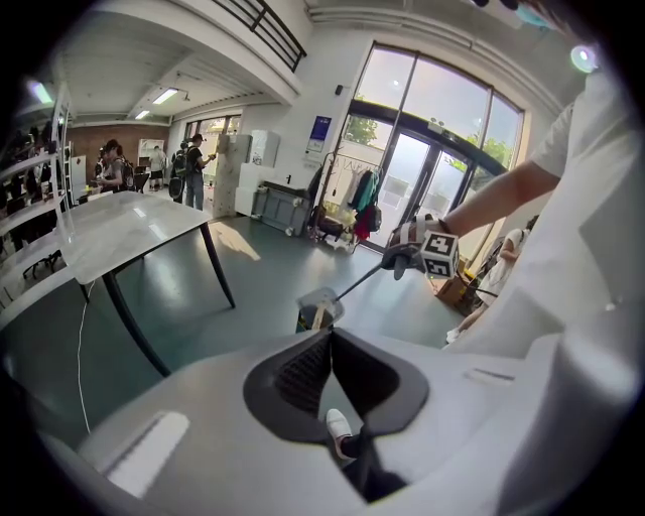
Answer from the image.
- real distance the spot at 225,221 to the spot at 315,126: 8 feet.
- sensor-to-spot at 225,221 distance: 8 feet.
- range to the spot at 315,126: 8 feet.
- viewer distance to the spot at 330,197: 9 feet.
- measured depth of the spot at 319,151: 8 feet.
- the spot at 267,318 observed depth: 4 feet.
- distance from camera to the spot at 343,156: 8 feet.
